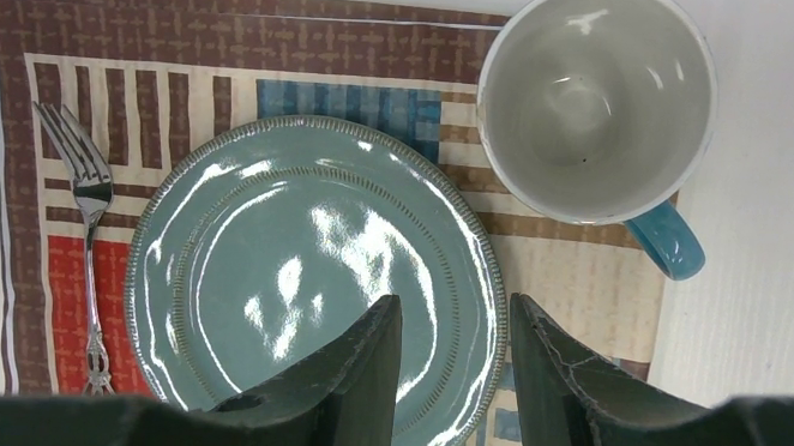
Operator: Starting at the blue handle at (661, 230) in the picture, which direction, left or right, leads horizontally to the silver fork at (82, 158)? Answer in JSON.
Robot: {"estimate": "left"}
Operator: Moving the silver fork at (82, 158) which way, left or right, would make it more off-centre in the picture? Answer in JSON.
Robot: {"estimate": "left"}
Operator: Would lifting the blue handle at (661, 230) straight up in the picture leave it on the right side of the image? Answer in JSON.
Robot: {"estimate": "yes"}
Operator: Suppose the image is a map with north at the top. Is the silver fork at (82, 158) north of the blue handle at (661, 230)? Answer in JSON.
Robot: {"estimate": "yes"}
